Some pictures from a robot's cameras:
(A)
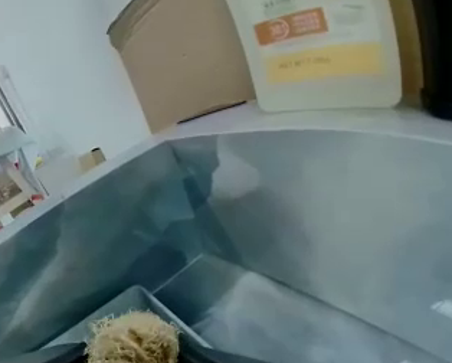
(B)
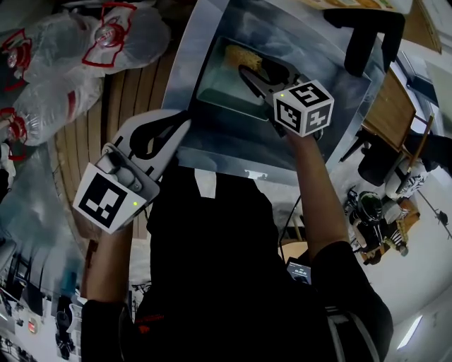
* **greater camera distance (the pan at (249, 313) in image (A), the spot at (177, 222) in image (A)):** The spot at (177, 222) in image (A).
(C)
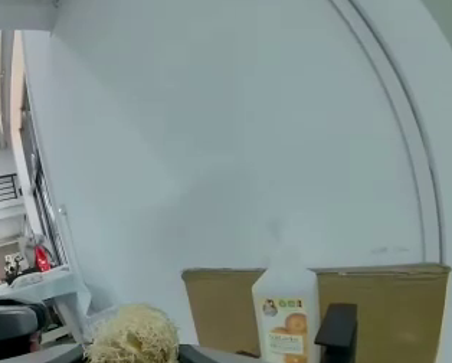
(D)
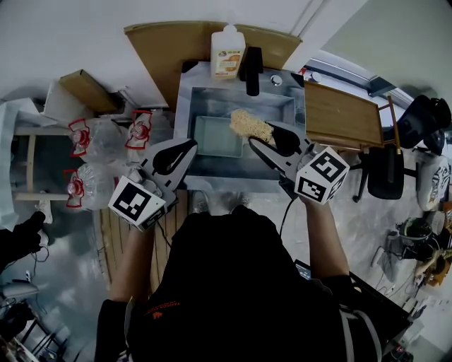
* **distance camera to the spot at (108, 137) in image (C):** 873 millimeters.
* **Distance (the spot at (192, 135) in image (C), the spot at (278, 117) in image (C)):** 228 millimeters.
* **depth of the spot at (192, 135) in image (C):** 590 millimeters.
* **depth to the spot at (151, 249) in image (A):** 186 millimeters.
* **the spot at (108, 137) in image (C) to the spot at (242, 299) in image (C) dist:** 826 millimeters.
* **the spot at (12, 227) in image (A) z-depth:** 104 millimeters.
